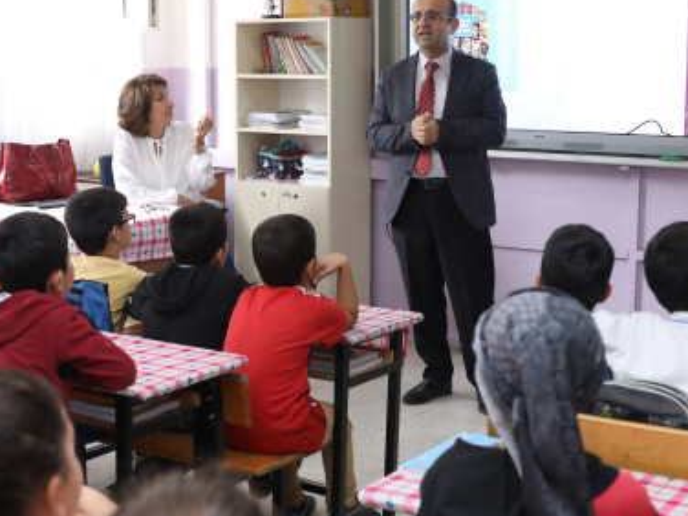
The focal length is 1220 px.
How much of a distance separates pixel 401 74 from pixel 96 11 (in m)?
2.11

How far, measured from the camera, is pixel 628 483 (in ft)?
5.97

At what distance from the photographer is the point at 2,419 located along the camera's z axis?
1234mm

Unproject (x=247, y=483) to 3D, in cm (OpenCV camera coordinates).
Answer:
(-30, 69, 372)

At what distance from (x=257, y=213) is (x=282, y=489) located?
2.89m

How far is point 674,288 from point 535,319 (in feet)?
3.75

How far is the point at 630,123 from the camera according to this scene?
5686 mm

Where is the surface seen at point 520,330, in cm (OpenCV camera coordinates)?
(26, 11, 181)

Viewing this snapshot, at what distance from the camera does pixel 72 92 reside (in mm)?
6604

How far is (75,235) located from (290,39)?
2.92 m

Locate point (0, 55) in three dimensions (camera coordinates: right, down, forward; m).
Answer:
(-1.79, -1.05, 6.24)

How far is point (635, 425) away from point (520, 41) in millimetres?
3814

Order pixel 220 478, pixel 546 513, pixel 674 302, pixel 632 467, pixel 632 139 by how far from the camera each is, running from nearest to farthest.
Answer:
pixel 220 478 < pixel 546 513 < pixel 632 467 < pixel 674 302 < pixel 632 139

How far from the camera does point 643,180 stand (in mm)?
5661

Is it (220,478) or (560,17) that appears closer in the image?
(220,478)

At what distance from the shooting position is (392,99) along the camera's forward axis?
17.6 ft

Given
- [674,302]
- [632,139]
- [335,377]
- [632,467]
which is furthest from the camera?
[632,139]

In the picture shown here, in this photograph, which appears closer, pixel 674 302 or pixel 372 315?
pixel 674 302

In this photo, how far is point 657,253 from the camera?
2.85m

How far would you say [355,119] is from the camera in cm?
634

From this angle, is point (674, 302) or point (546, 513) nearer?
point (546, 513)

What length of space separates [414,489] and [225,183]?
474cm

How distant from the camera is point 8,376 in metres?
1.30
